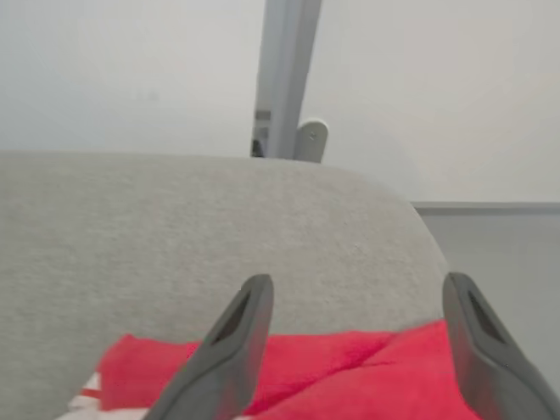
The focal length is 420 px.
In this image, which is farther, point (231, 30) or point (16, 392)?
point (231, 30)

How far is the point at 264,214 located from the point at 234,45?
19.7 centimetres

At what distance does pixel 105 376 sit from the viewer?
0.210 meters

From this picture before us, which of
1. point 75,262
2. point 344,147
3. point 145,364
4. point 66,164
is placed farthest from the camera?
point 344,147

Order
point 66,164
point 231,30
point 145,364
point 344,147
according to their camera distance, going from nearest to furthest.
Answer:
point 145,364, point 66,164, point 231,30, point 344,147

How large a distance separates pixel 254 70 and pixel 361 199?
19.1 centimetres

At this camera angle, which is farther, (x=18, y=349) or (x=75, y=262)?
(x=75, y=262)

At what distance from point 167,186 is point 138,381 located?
17.4 centimetres

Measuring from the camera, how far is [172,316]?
264 millimetres

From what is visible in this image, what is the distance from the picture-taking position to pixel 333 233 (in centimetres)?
34.8

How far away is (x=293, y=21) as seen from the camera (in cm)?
49.2

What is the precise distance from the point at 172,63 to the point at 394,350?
13.82 inches

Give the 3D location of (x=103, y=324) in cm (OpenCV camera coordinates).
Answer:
(-9.9, 6.5, 25.4)

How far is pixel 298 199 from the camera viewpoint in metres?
0.372

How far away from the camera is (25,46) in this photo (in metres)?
0.403

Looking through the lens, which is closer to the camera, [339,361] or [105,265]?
[339,361]

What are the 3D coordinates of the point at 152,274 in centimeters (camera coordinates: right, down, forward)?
(-8.1, 4.2, 28.5)

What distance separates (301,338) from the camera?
0.832ft

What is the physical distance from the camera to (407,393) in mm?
216

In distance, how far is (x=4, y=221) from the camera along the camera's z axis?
0.298 metres

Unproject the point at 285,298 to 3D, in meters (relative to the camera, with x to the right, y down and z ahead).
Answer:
(0.004, 0.060, 0.287)

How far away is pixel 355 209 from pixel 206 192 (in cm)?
13.0

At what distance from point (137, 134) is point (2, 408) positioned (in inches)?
13.06
